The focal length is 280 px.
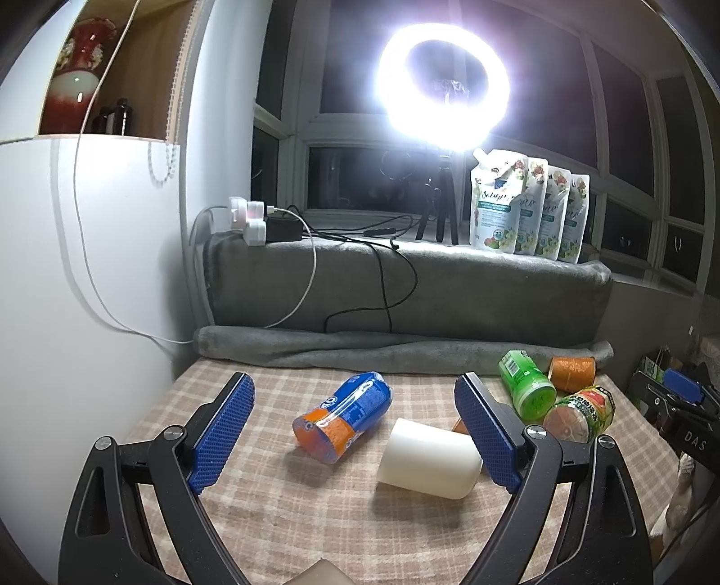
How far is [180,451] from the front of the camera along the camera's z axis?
0.062 metres

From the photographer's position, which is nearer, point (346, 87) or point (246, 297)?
point (246, 297)

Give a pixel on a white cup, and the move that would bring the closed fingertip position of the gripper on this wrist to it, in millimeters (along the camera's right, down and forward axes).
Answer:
(428,458), offset (66, 109, 84)

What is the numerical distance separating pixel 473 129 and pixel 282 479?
628 mm

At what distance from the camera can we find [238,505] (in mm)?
201

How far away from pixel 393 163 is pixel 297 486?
1176 millimetres

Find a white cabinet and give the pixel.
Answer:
(67, 315)

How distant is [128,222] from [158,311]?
16.2cm

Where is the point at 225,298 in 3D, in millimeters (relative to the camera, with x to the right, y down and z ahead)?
(-238, -1, 469)

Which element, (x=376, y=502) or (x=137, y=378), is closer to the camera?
(x=376, y=502)

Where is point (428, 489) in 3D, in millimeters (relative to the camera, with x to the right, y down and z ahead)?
(70, 181, 212)

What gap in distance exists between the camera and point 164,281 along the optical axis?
1.319ft

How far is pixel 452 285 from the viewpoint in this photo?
432mm

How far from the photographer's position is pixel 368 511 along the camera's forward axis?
0.214 metres

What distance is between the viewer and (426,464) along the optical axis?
0.213m

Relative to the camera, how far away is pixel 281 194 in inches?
41.93

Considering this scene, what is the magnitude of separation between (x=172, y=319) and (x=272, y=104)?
93.6 cm

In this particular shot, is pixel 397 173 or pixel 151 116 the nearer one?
pixel 151 116

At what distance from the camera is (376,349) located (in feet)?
1.460
